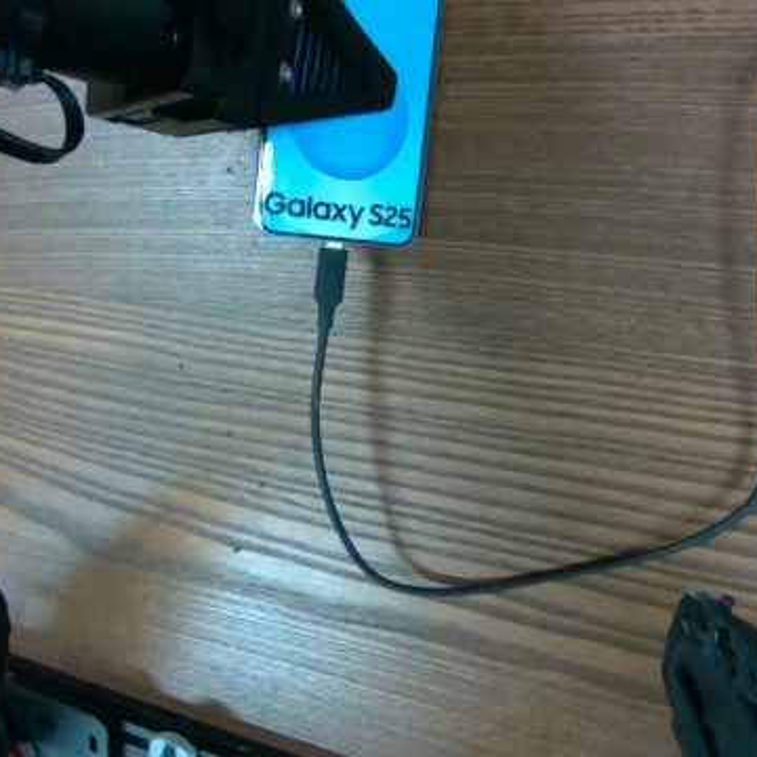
how far forward must the claw go to be level with the phone
222 millimeters
Up or down in my own frame, to aim at the phone?
up
